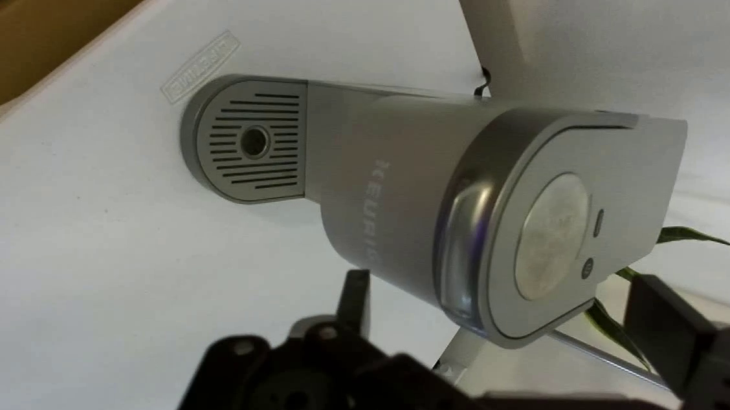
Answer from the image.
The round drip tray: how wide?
10.6 centimeters.
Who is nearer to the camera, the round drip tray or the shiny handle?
The shiny handle.
